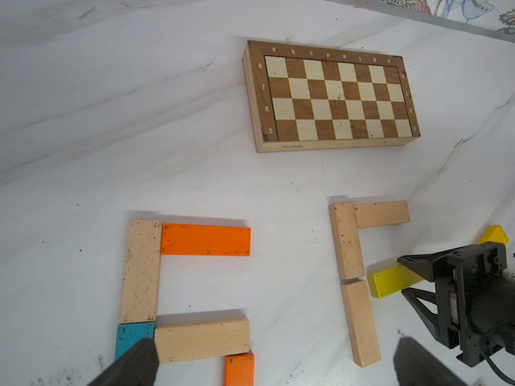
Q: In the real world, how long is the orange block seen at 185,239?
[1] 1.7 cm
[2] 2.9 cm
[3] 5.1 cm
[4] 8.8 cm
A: [4]
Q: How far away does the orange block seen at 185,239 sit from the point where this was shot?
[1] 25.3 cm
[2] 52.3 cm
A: [1]
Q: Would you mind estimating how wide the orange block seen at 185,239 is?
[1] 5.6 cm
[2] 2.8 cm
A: [2]
